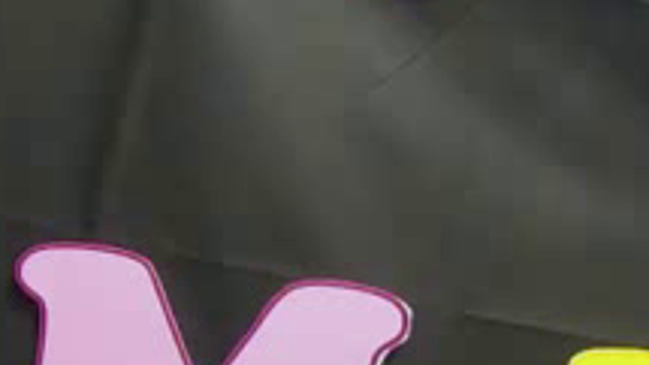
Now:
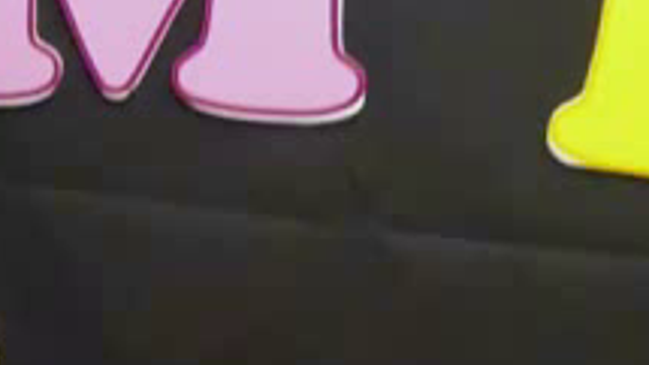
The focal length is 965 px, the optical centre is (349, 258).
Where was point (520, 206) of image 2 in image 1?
out of view
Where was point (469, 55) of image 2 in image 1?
out of view
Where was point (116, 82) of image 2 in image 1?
out of view
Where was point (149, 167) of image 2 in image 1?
out of view
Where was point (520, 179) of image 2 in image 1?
out of view
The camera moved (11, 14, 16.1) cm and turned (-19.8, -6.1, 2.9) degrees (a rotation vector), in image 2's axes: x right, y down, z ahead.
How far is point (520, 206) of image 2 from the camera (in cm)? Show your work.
Match in image 1: out of view, so can't triangulate
Depth ≈ 74.9 cm
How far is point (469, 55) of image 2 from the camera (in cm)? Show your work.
Match in image 1: out of view, so can't triangulate
Depth ≈ 72.3 cm
